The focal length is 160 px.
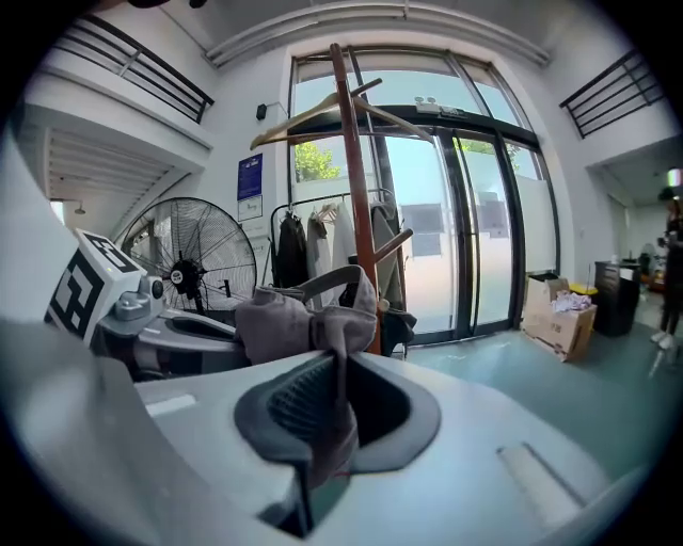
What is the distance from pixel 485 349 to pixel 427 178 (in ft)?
6.24

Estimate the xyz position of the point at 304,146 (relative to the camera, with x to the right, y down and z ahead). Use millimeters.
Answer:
(-410, -1392, 1481)

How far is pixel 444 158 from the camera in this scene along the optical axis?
1.34m

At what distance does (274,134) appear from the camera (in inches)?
10.88

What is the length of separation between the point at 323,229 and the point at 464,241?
142.8cm

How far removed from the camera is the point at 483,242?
140.1 centimetres

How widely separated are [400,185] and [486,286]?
4.777ft

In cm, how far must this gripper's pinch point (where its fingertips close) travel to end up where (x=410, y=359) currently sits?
167.2

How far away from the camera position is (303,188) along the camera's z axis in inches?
60.14

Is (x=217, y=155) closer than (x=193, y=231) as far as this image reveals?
No

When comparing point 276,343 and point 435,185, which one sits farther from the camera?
point 435,185

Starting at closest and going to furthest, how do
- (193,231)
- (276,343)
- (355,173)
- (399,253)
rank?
1. (276,343)
2. (355,173)
3. (193,231)
4. (399,253)

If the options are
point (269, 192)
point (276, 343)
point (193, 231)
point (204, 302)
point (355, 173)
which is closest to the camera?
point (276, 343)

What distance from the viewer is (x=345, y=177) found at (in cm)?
149.7

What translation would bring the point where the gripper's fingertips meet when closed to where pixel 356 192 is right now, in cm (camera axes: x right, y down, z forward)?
(3.4, -20.1, 17.0)

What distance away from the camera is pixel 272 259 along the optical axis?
4.155 ft

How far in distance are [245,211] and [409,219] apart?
1.53 m

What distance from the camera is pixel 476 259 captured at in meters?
1.42

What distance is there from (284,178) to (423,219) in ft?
4.64

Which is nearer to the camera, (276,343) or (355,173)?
(276,343)

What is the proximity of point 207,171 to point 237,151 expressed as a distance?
1.453 ft

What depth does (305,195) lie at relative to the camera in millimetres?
1534

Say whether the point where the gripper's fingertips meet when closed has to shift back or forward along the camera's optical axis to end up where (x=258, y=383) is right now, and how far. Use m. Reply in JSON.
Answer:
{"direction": "back", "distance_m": 0.049}

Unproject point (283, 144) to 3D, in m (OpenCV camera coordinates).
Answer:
(-0.595, -1.307, 1.326)

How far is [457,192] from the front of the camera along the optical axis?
1365 millimetres

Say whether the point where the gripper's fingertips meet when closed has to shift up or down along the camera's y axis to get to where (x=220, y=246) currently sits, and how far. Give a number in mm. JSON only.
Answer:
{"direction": "up", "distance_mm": 187}

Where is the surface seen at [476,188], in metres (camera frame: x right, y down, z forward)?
(1.475, -0.933, 1.341)
